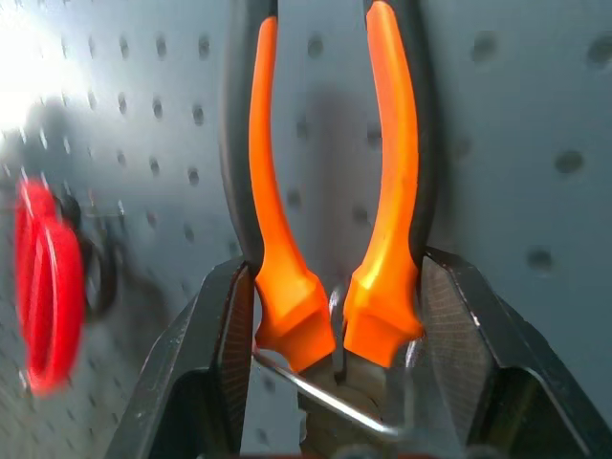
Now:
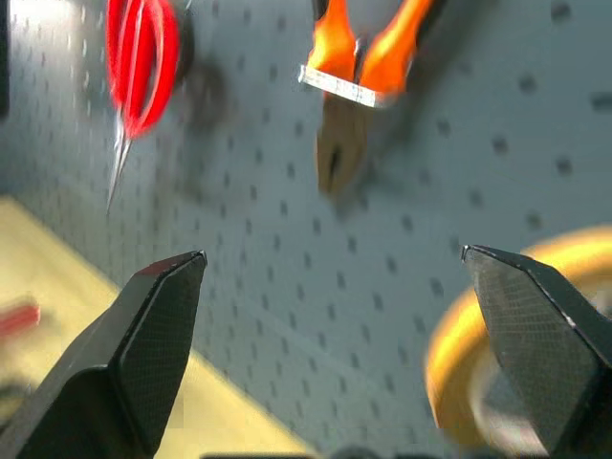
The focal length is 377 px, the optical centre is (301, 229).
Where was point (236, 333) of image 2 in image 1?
out of view
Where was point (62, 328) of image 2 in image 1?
out of view
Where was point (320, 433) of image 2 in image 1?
out of view
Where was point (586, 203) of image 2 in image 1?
out of view
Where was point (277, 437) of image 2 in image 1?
out of view
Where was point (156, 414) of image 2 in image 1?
on the gripper
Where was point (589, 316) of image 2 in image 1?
on the gripper
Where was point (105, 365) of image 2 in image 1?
on the gripper
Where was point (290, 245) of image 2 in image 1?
out of view
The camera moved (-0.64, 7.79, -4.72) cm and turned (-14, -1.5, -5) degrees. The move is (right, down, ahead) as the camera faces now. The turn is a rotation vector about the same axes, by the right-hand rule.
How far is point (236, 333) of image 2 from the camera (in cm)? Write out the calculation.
Match in image 1: out of view, so can't triangulate
Depth ≈ 29.3 cm
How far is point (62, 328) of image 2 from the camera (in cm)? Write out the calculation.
Match in image 1: out of view, so can't triangulate
Depth ≈ 33.9 cm
